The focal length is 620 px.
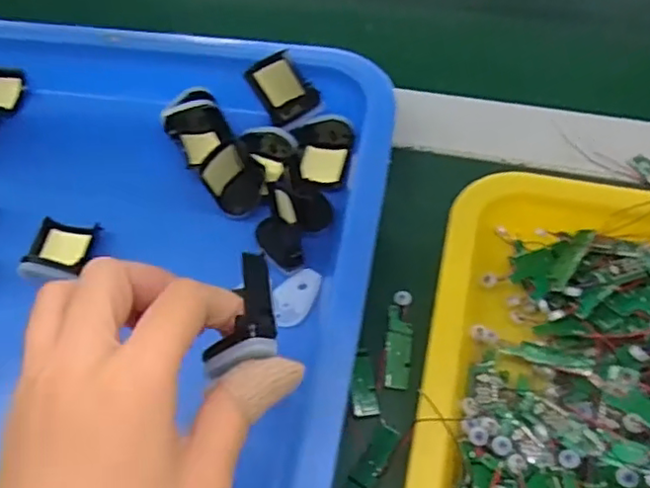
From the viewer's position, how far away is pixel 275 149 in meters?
0.378

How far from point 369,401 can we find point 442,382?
0.044 meters

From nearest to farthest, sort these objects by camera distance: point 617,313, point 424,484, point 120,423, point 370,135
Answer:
point 120,423 → point 424,484 → point 617,313 → point 370,135

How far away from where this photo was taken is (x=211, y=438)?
0.628ft

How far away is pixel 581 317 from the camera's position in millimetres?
305

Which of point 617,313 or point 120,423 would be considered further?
point 617,313

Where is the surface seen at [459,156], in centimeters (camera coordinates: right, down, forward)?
(8.3, -5.4, 38.6)

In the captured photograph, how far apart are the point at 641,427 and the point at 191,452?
194mm

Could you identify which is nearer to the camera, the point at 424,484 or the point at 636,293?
the point at 424,484

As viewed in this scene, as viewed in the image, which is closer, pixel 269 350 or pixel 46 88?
pixel 269 350

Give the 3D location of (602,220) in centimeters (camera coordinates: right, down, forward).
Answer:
(14.6, -1.2, 32.9)

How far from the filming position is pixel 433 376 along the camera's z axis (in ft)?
0.925

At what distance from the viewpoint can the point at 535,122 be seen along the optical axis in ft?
1.263

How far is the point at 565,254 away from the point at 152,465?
9.34 inches

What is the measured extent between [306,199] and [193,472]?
0.659 feet

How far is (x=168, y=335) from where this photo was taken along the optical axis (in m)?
0.188

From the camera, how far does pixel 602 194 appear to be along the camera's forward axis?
0.327 m

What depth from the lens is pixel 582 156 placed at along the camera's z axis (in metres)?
0.371

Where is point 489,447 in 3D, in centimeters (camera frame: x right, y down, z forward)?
(7.3, 9.1, 27.7)

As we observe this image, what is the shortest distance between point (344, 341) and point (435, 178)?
0.140 meters

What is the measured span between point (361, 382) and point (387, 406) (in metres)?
0.017

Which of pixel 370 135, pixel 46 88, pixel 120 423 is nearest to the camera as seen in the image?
pixel 120 423

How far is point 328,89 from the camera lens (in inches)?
15.04
